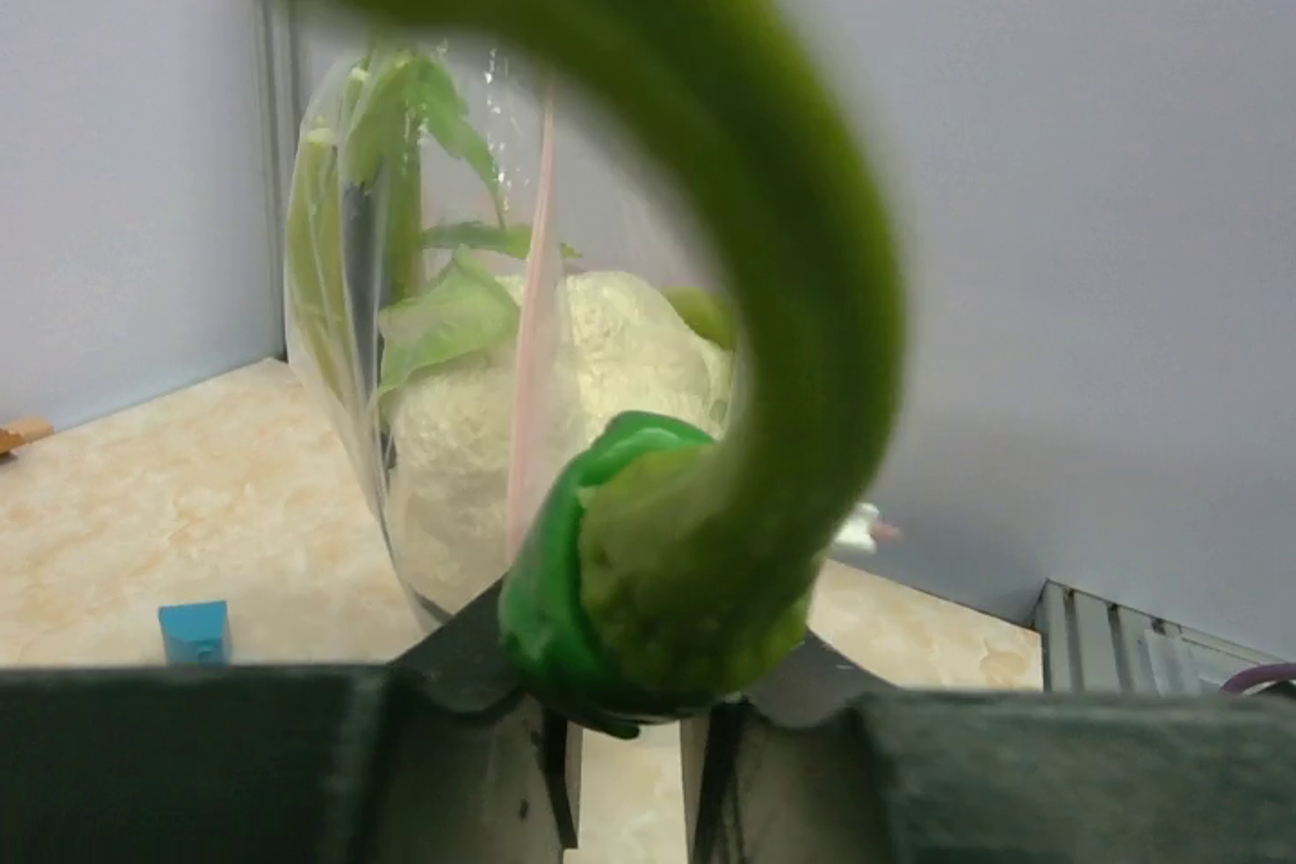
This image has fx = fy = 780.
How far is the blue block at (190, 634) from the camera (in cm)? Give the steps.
True size ≈ 3.0 cm
Endpoints: (162, 637), (227, 631)
Size in the image = √((227 - 162)² + (637 - 631)²) = 65 px
Depth = focal length · true size / size in the image = 780 · 3.0 / 65 = 36.0 cm
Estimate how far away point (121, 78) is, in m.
0.59
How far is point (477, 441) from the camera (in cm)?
19.5
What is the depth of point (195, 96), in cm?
64.3
